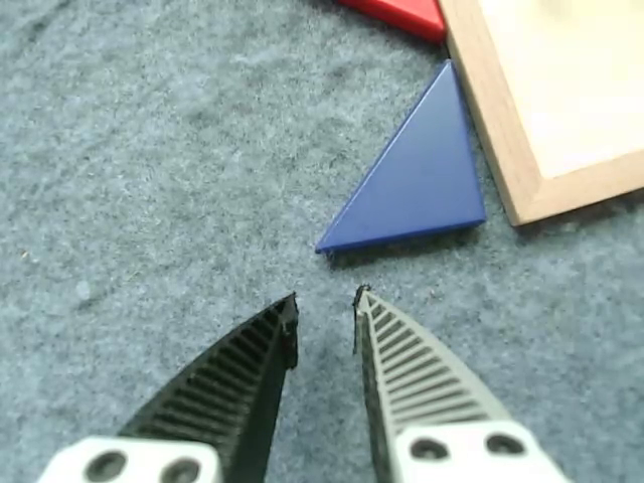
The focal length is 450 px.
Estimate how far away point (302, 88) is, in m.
0.142
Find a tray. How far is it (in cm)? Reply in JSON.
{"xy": [500, 121], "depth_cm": 12.4}
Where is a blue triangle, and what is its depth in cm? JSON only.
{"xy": [413, 177], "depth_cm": 12.6}
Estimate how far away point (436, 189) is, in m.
0.125
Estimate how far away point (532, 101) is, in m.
0.129
